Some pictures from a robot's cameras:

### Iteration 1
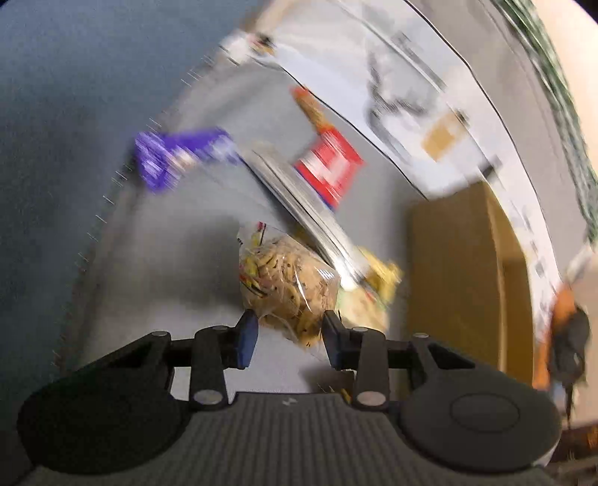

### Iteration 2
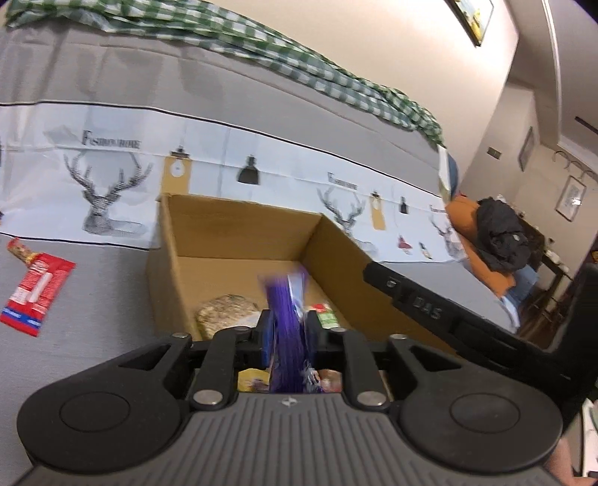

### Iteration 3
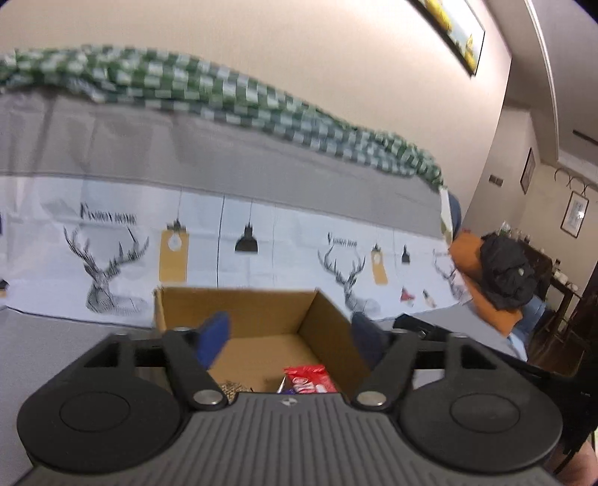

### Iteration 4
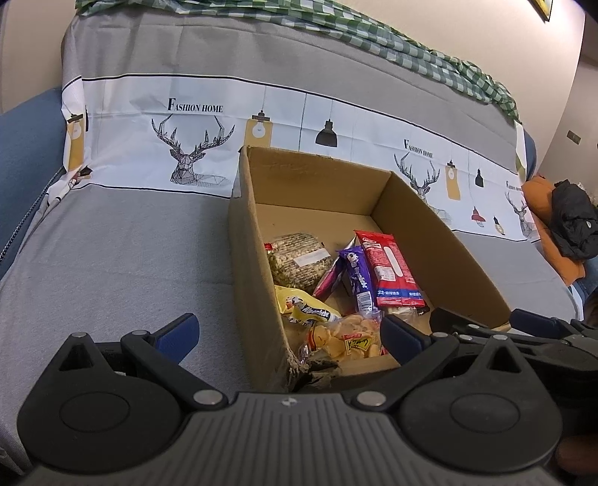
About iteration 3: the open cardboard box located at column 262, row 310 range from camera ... 44.8 centimeters.
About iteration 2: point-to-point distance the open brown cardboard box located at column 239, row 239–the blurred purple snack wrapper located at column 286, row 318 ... 30.9 centimeters.
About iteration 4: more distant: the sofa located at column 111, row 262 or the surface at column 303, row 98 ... The surface at column 303, row 98.
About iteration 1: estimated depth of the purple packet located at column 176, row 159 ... 15.5 centimeters.
